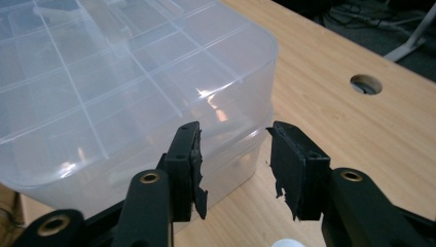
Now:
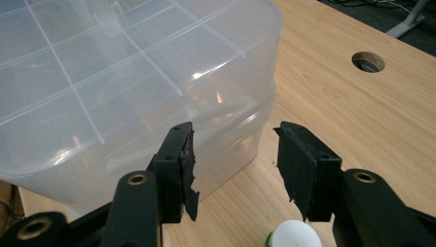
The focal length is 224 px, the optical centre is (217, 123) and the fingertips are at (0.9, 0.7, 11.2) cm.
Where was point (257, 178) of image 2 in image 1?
[254, 195]
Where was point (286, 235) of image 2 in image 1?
out of view
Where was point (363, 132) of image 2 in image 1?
[360, 153]
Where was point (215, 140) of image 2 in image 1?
[215, 156]
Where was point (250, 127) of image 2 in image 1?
[249, 144]
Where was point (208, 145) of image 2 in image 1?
[208, 161]
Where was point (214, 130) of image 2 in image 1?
[214, 147]
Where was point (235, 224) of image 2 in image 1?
[232, 242]
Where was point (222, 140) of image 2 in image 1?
[222, 156]
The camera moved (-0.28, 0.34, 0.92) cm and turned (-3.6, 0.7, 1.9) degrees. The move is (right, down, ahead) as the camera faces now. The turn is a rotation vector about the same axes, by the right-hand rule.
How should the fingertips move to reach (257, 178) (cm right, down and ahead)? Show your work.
Match in image 1: (254, 195)
Lens distortion: small
Without the rotation = (254, 195) rotated by (3.6, -0.7, -1.9) degrees = (253, 178)
Parallax in x = 253 - 257 = -4 px, too small to triangulate
Estimated depth ≈ 26.6 cm
Right of the camera = (x - centre x) * depth / focal length = (257 - 217) * 26.6 / 224 = 4.8 cm
Down from the camera = (y - centre y) * depth / focal length = (178 - 123) * 26.6 / 224 = 6.5 cm
From the fingertips = (right, down, depth) - fingertips = (4.8, 6.5, 26.6) - (0.9, 0.7, 11.2) = (3.9, 5.8, 15.4) cm
Between the fingers? no
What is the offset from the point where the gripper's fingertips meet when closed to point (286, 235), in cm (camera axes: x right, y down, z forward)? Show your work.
Match in image 1: out of view, so can't triangulate
Estimated depth ≈ 18.3 cm
Right of the camera = (x - centre x) * depth / focal length = (286 - 217) * 18.3 / 224 = 5.6 cm
Down from the camera = (y - centre y) * depth / focal length = (235 - 123) * 18.3 / 224 = 9.2 cm
From the fingertips = (right, down, depth) - fingertips = (5.6, 9.2, 18.3) - (0.9, 0.7, 11.2) = (4.7, 8.5, 7.1) cm
Between the fingers? no
